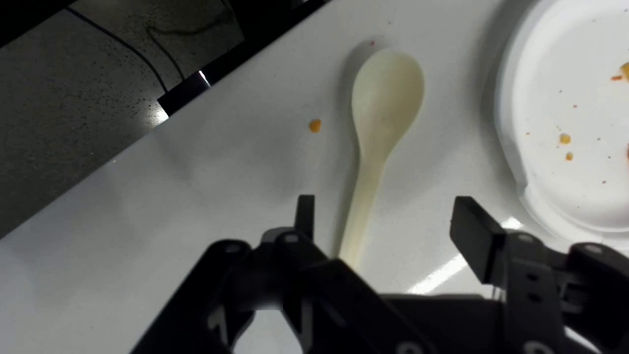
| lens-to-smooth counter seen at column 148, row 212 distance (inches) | 7.0 |
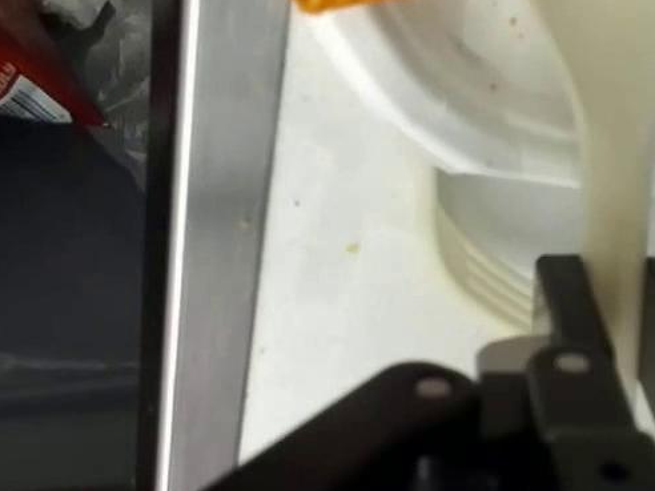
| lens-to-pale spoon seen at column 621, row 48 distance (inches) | 6.5 |
